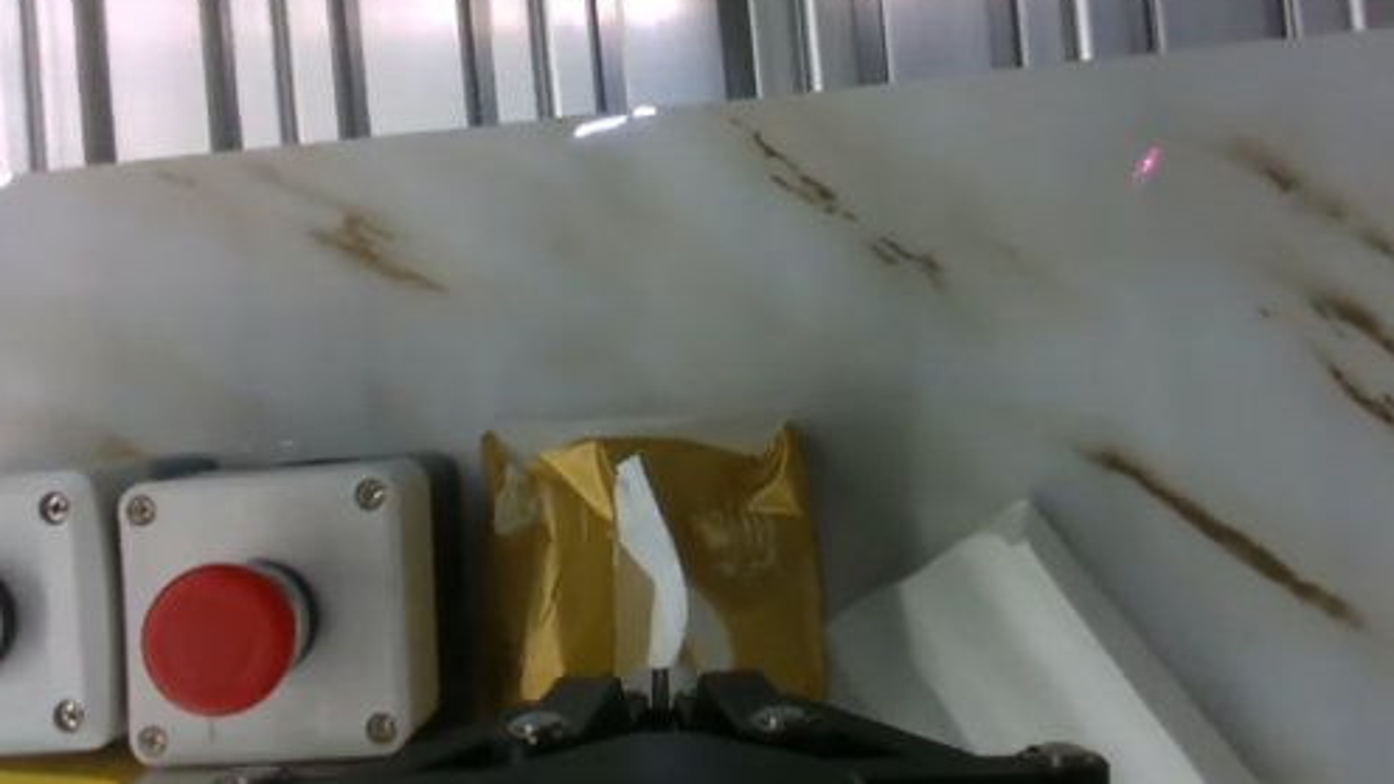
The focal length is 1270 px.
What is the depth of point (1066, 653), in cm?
35.2
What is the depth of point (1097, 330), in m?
0.373
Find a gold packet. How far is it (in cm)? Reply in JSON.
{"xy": [653, 560], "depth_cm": 29.9}
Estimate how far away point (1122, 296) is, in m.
0.373
